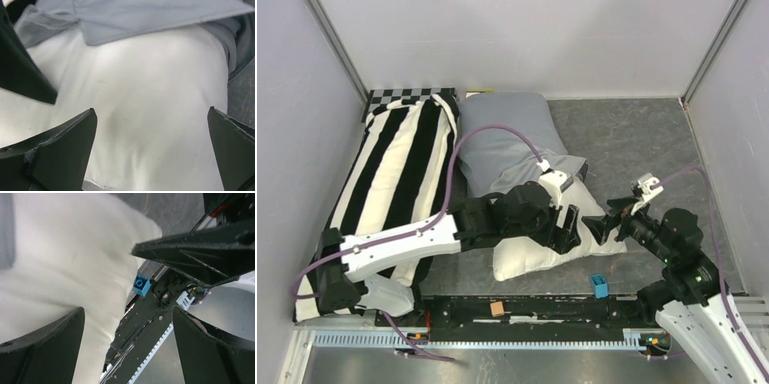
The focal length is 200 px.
<question>Question for the scene: gripper goes 7 cm ahead in its facing direction — is the pillowcase at pixel [157, 5] still beyond it?</question>
<answer>Yes</answer>
<question>Quick sanity check: is the pillow at pixel [143, 113] closer than 9.2 cm to the end effector tips?</question>
<answer>Yes</answer>
